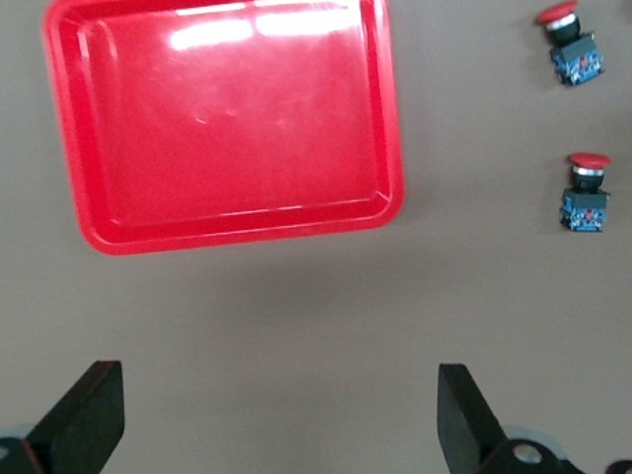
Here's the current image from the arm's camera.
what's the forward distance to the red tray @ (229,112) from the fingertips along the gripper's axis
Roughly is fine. Roughly 39 cm.
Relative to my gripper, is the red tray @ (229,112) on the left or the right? Left.
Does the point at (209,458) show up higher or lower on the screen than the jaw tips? Lower.
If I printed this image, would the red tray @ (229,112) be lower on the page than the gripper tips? No.
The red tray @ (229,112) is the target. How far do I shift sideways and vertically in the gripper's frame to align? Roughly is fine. 8 cm to the left, 9 cm up.
